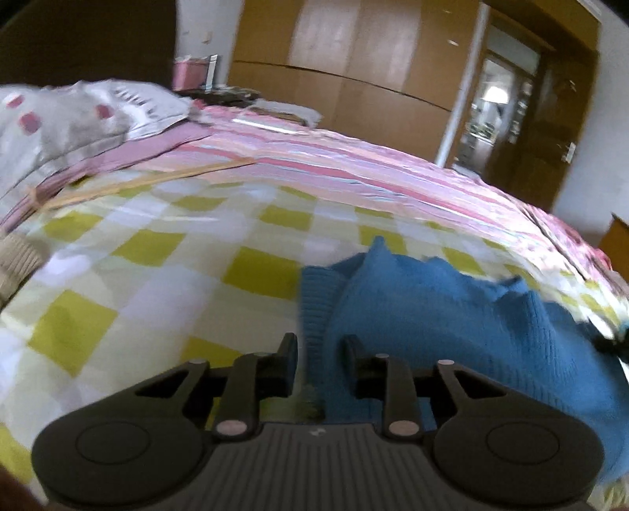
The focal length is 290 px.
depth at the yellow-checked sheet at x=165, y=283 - 19.3 cm.
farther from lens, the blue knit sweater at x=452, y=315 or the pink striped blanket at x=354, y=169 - The pink striped blanket.
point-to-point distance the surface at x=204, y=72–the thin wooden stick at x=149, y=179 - 111.3 cm.
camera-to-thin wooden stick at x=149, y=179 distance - 36.3 cm.
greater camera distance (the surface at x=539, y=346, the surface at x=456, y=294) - The surface at x=456, y=294.
